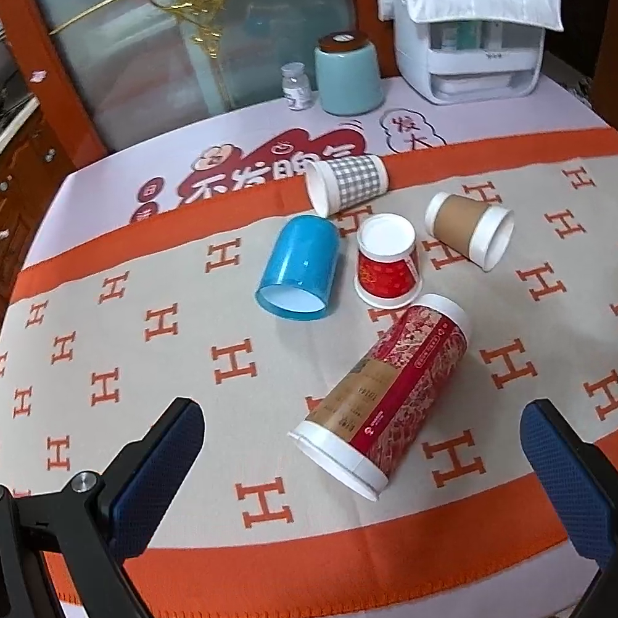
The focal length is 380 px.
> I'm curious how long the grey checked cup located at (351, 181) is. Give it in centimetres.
10.8 centimetres.
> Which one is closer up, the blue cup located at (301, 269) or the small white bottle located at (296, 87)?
The blue cup.
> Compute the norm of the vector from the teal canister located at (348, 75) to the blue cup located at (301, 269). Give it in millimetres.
397 millimetres.
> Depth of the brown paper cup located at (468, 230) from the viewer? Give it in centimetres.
38.5 centimetres.
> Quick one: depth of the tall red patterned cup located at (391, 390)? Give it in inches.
10.9 inches.
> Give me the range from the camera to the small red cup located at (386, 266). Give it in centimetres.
35.6 centimetres.
